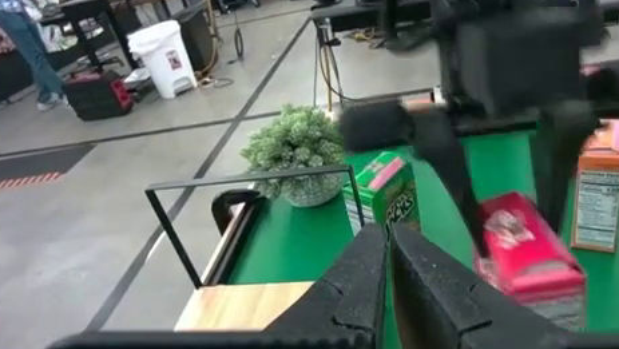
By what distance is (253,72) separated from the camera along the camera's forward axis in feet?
13.295

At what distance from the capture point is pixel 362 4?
1.056 metres

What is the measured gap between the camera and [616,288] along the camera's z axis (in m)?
0.389

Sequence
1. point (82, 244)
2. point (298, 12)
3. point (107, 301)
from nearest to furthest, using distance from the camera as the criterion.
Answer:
point (107, 301) < point (82, 244) < point (298, 12)

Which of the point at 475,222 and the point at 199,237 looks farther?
the point at 199,237

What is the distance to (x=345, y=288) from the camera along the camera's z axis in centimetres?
7.1

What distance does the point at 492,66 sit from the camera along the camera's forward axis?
186mm

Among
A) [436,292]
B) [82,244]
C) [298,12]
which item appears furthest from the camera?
[298,12]

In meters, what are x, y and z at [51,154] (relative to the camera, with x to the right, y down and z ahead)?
(-2.030, -0.160, 3.587)

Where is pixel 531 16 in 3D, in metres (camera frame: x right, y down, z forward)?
(0.097, -0.069, 0.179)

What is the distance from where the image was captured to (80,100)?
393.2 cm

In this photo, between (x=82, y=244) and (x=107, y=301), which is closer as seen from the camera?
(x=107, y=301)

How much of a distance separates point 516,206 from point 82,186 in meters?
3.145

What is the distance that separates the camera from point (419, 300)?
7.5 cm

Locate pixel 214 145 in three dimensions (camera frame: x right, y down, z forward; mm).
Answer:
(-634, -200, 2989)

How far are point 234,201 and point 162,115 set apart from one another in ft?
10.785

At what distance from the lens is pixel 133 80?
4.091 m

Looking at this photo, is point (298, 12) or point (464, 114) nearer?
point (464, 114)

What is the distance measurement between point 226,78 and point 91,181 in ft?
5.307

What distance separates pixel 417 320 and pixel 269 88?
363.9 centimetres

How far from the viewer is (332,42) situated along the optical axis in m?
1.188

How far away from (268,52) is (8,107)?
306.5 centimetres

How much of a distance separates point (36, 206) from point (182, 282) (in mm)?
1555
